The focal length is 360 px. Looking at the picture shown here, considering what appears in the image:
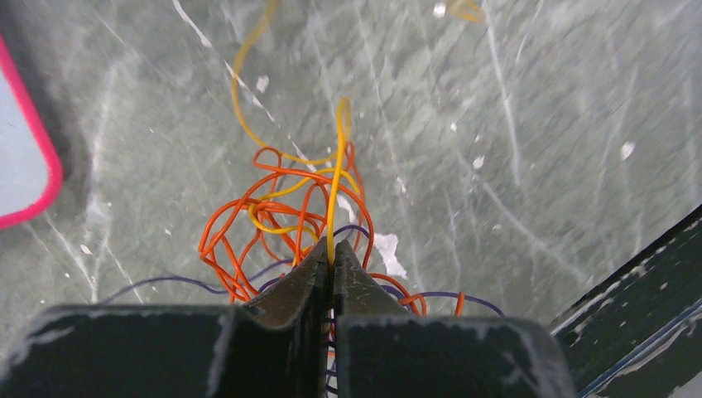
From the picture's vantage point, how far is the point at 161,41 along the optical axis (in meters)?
0.194

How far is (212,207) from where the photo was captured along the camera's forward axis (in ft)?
0.709

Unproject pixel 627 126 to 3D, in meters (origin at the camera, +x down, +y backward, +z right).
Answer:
(-0.050, -0.237, 0.186)

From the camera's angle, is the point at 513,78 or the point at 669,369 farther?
the point at 669,369

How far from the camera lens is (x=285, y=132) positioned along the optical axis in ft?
0.696

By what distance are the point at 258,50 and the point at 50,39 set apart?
108 millimetres

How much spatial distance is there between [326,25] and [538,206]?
179 millimetres

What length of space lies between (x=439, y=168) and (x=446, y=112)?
0.115ft

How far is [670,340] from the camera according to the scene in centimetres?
27.3

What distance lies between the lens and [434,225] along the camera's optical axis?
0.235 m

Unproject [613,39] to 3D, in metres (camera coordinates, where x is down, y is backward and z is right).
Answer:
(-0.102, -0.224, 0.167)

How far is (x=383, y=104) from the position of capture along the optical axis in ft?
0.707

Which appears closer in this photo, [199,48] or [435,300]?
[199,48]

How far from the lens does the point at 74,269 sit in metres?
0.214

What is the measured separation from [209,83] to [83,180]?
9.2cm

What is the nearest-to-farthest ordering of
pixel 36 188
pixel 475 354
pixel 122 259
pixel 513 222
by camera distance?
pixel 475 354 < pixel 36 188 < pixel 122 259 < pixel 513 222

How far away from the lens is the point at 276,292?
0.088 m

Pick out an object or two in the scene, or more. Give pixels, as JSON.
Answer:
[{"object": "single yellow strand", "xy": [336, 182]}]
